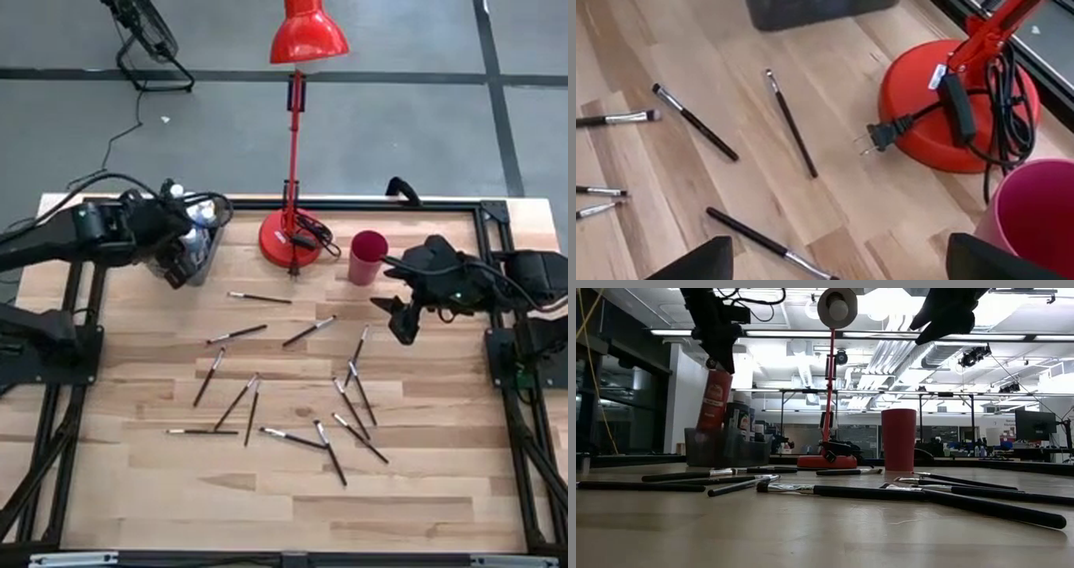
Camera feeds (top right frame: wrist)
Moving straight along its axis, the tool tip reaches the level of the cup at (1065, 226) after 14.7 centimeters.
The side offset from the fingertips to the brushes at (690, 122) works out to 12.5 centimeters left.
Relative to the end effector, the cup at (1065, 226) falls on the right.
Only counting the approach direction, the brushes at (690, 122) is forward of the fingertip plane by 32.4 centimeters.
